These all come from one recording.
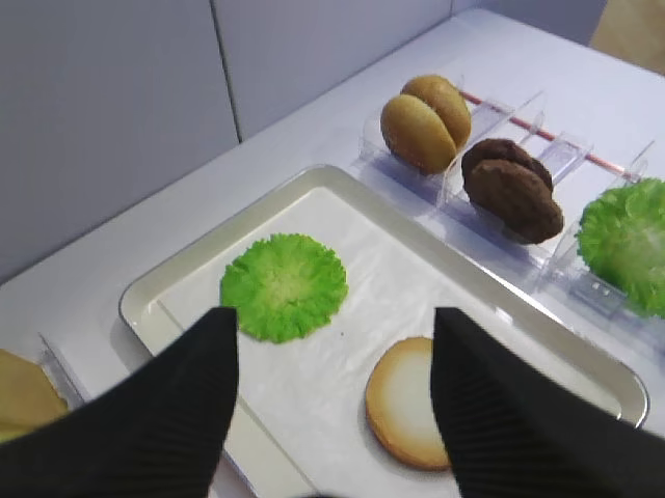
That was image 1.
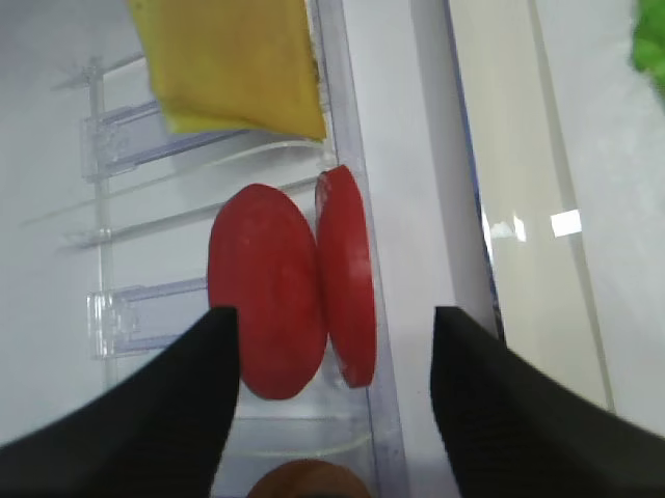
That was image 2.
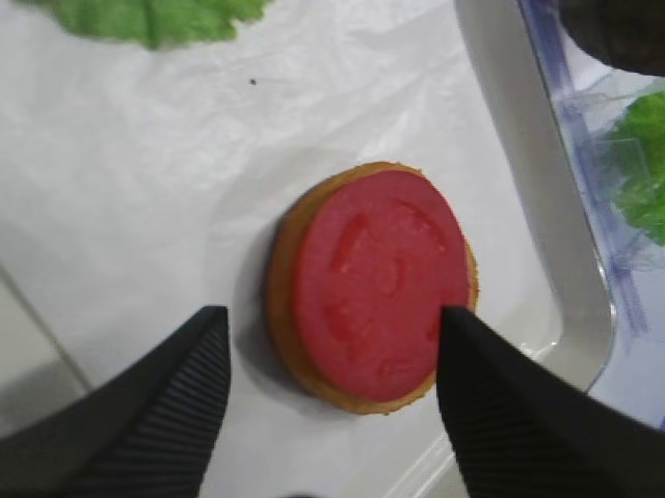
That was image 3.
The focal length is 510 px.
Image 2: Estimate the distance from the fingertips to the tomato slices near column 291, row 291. 91 mm.
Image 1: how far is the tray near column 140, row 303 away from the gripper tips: 383 mm.
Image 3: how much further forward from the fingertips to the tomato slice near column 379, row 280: 61 mm.
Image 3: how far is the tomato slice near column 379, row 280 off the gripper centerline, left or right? Right by 16 mm.
